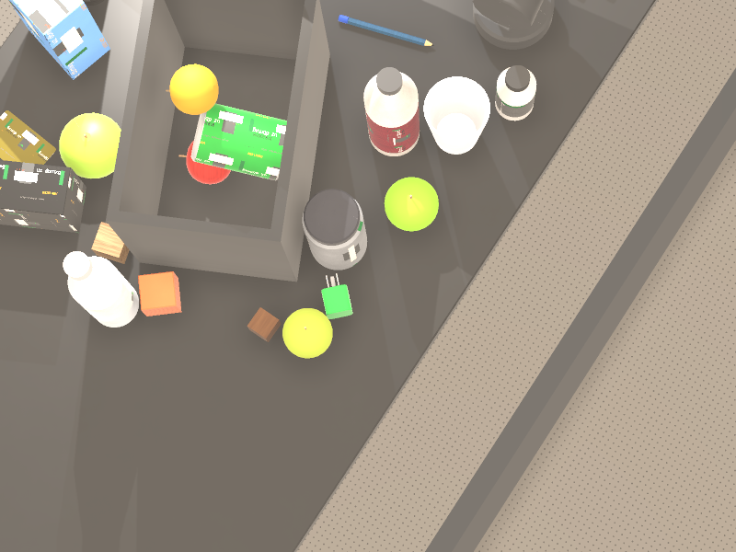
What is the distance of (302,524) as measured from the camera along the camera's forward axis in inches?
80.97

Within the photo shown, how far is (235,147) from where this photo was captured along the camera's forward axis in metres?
2.028

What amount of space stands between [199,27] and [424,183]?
0.340m

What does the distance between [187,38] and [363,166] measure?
0.907 feet

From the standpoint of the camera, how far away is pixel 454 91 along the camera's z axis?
2091 mm

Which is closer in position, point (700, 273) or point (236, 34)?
point (236, 34)

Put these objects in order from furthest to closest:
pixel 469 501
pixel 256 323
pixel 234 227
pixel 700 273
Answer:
pixel 700 273 > pixel 256 323 > pixel 234 227 > pixel 469 501

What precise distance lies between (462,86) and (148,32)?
38.9cm

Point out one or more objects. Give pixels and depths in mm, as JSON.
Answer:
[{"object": "block", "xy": [109, 245], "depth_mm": 2102}, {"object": "charger", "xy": [336, 300], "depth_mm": 2074}]

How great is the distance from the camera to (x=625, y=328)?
117.80 inches

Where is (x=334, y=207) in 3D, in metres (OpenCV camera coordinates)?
(-0.039, -0.080, 1.991)

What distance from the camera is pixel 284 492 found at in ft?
6.777

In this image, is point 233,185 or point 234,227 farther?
point 233,185

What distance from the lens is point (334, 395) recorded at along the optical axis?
2.088 m

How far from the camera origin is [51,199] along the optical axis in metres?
2.058

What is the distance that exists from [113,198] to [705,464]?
1.398 metres

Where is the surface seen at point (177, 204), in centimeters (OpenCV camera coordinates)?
(-24.1, -9.0, 214.4)

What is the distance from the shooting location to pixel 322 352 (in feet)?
6.794
